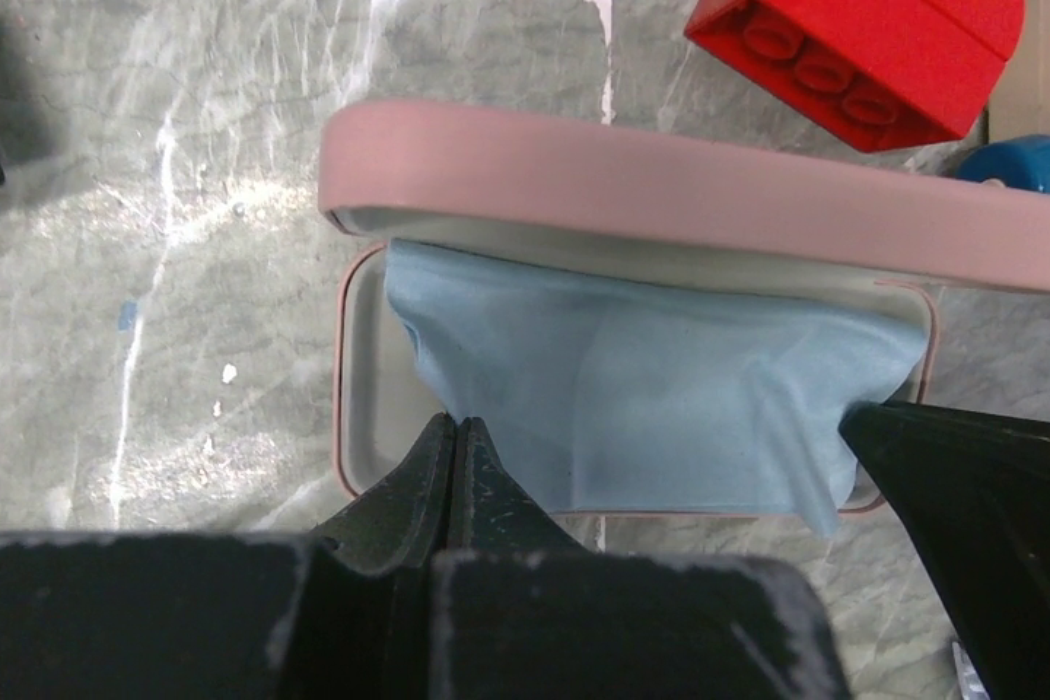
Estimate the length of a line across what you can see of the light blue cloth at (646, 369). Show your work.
True size ≈ 6.2 cm
Edge pixels: (626, 510), (658, 286)
Size in pixels = √((658 − 626)² + (510 − 286)²) = 226 px
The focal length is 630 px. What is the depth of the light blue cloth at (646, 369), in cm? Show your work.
Distance from the camera = focal length × true size ÷ size in pixels = 630 × 6.2 ÷ 226 = 17.3 cm
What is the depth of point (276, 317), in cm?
16.1
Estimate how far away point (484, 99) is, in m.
0.16
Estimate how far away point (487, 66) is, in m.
0.16
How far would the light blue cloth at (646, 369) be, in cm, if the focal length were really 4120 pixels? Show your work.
Distance from the camera = focal length × true size ÷ size in pixels = 4120 × 6.2 ÷ 226 = 113.0 cm
